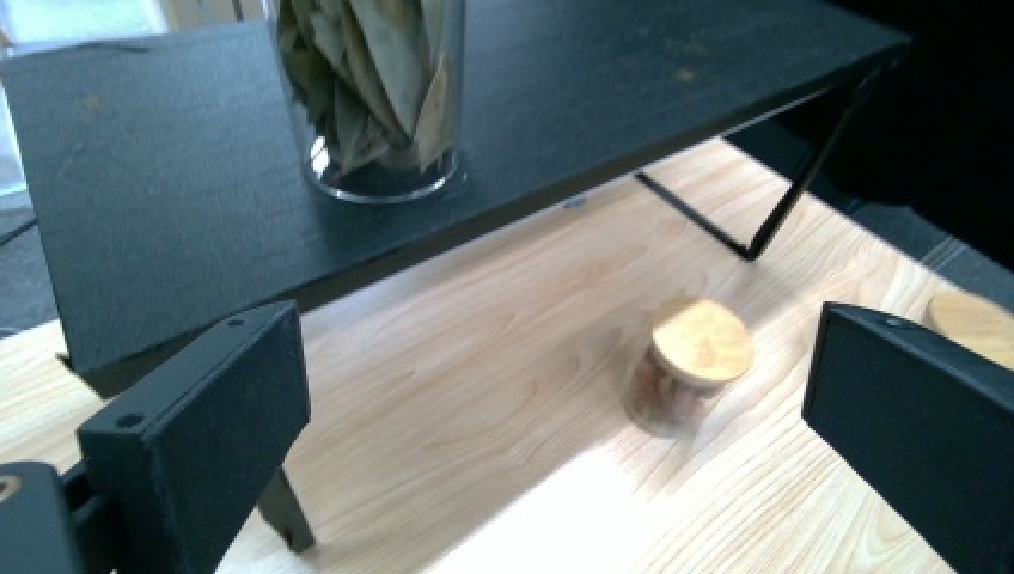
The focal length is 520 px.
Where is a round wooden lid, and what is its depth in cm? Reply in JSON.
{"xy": [701, 340], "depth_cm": 37.2}
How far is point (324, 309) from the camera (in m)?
0.498
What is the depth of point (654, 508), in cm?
39.4
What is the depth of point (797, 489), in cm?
41.2
